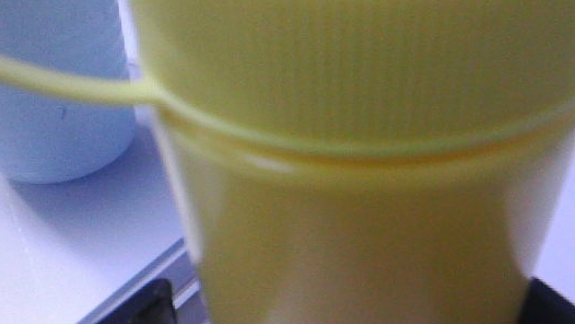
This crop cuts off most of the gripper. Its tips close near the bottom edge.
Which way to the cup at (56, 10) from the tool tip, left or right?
left
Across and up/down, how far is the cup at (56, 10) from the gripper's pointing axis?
left by 0.092 m, up by 0.058 m
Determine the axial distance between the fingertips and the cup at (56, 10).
0.077 m
